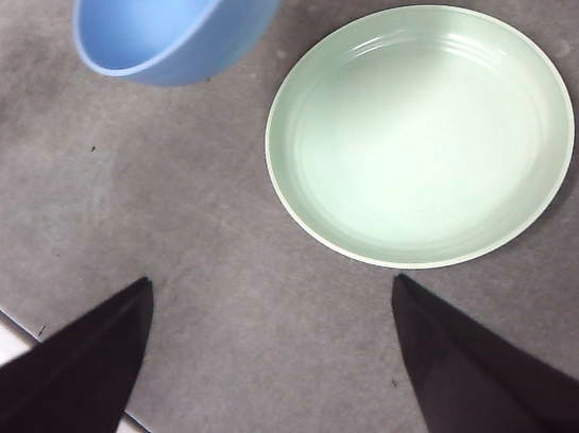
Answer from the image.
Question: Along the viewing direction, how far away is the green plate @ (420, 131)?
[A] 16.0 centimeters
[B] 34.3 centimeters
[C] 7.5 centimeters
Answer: [B] 34.3 centimeters

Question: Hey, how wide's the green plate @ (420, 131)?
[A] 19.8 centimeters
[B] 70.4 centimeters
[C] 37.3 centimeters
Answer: [A] 19.8 centimeters

